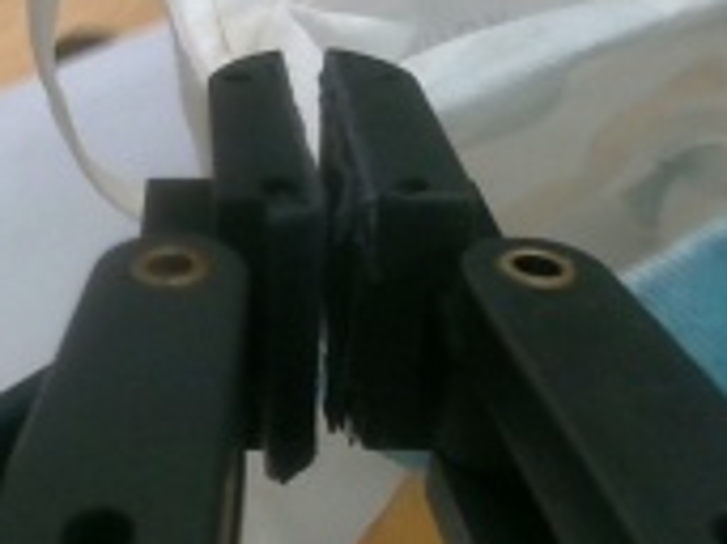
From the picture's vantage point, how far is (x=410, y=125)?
99 millimetres

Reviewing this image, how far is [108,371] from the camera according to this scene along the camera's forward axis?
0.07 meters

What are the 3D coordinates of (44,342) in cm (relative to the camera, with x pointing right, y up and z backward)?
(-12.8, -2.8, -35.9)

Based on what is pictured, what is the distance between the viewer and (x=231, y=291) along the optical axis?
0.08 meters

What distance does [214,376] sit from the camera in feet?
0.22

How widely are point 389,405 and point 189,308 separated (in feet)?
0.09

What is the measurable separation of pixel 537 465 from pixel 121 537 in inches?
1.18

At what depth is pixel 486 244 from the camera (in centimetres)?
8.6

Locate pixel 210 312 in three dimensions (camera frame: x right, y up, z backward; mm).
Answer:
(-12, -3, -73)

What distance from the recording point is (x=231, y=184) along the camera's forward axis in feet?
0.29

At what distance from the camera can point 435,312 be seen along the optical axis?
89 mm

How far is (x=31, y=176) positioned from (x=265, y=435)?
1.165 feet

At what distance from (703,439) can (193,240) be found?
4.4cm

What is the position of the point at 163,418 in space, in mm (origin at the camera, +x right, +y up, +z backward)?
(-14, -10, -62)

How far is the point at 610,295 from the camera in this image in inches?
3.15

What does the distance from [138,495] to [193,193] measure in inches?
1.82

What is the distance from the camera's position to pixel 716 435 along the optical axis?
65 mm

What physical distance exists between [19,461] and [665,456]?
0.04 m
